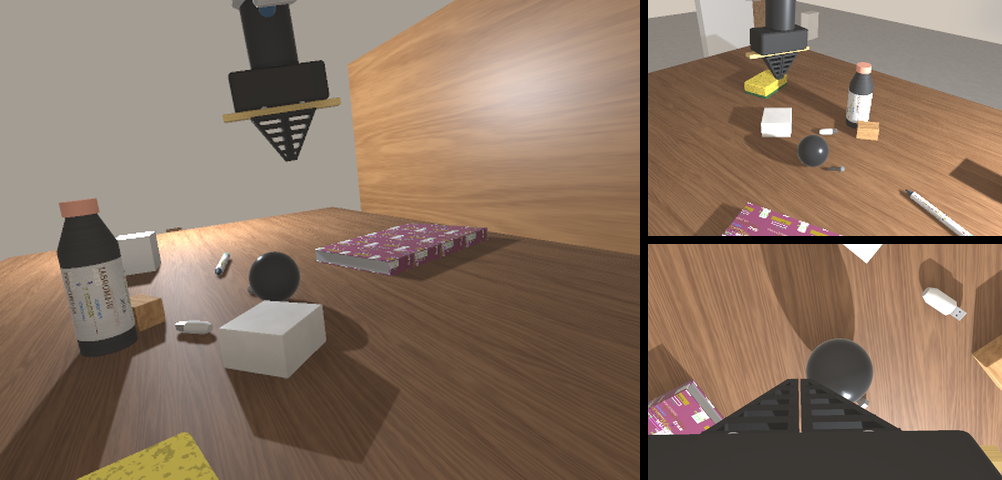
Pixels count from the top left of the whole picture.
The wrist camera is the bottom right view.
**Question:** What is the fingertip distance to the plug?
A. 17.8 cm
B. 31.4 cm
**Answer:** A

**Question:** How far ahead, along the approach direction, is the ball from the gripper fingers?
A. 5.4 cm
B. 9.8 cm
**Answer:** B

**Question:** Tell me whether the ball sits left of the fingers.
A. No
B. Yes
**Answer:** A

